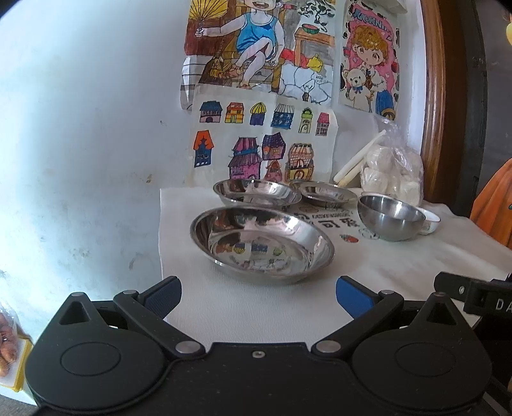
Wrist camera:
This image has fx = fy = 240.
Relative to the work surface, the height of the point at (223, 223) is three centimetres.
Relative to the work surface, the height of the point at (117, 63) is twenty-eight centimetres.
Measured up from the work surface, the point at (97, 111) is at eighteen centimetres.
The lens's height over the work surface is fifteen centimetres.
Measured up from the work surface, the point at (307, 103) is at twenty-two centimetres.
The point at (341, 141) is thirteen centimetres above the work surface.
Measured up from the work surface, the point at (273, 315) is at zero centimetres.
